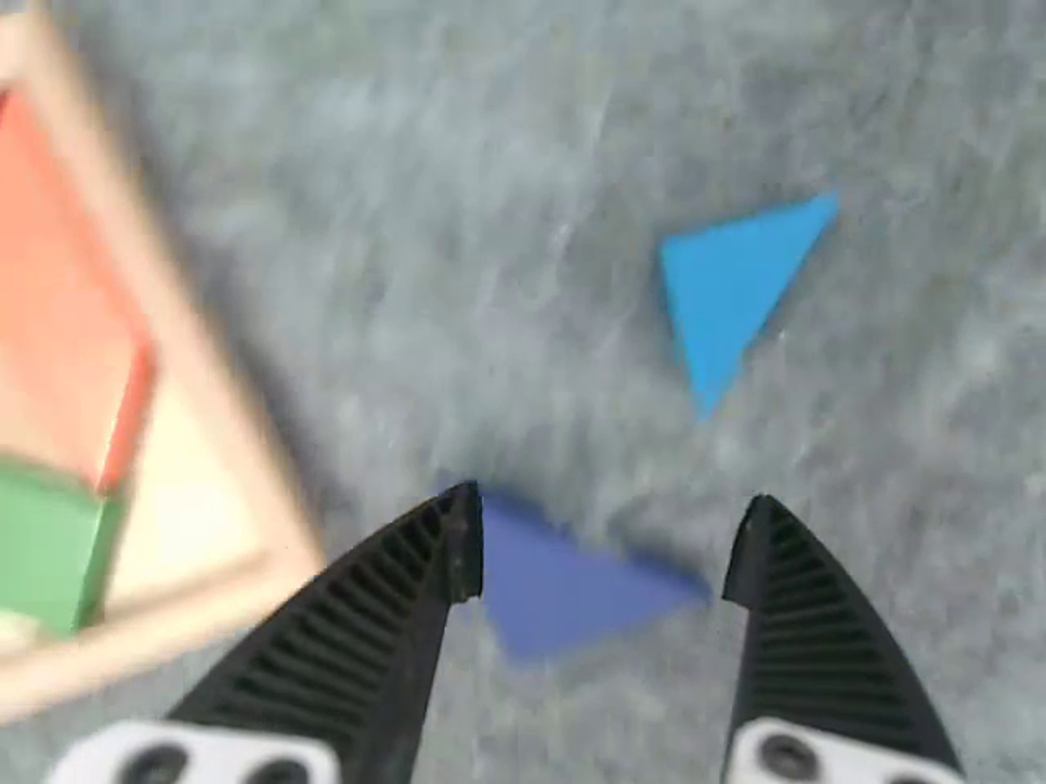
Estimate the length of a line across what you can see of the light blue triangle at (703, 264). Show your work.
Actual span ≈ 2.6 cm
Endpoints: (664, 240), (773, 308)
Span in the image = sqrt((773 - 664)^2 + (308 - 240)^2) = 128 px
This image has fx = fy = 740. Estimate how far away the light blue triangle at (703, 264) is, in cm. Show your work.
Distance = focal length * actual span / span in the image = 740 * 2.6 / 128 = 15.0 cm
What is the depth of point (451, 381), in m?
0.16
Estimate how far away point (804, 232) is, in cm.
14.4
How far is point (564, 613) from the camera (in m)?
0.17
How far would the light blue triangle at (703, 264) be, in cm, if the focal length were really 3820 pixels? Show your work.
Distance = focal length * actual span / span in the image = 3820 * 2.6 / 128 = 77.6 cm
